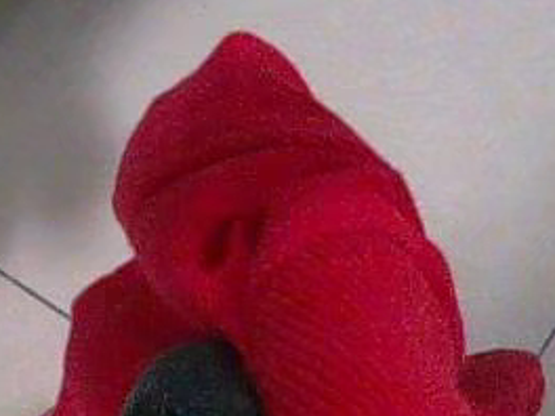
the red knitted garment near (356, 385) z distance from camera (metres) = 0.07
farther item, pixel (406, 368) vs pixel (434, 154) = pixel (434, 154)
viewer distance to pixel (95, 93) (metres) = 0.75
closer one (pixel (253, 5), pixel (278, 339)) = pixel (278, 339)
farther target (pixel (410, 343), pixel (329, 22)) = pixel (329, 22)
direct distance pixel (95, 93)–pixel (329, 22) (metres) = 0.21
